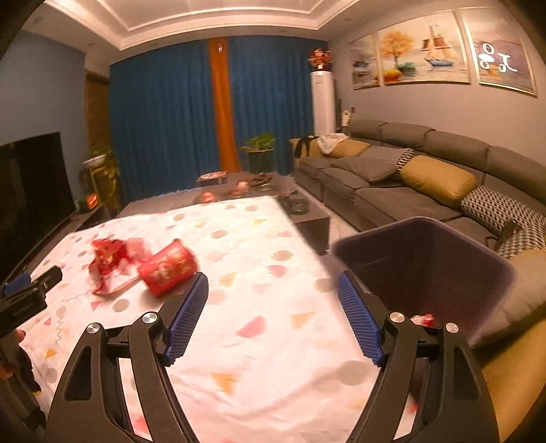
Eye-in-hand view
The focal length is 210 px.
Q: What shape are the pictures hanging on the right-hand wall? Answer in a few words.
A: Flat and rectangular
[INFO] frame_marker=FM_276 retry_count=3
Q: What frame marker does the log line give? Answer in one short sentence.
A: The frame marker is FM_276.
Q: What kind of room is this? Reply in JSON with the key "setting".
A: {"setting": "living room"}
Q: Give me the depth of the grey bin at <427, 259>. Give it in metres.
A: 0.32
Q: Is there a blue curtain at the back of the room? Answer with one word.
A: Yes
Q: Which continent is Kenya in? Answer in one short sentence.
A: Kenya is in Africa.
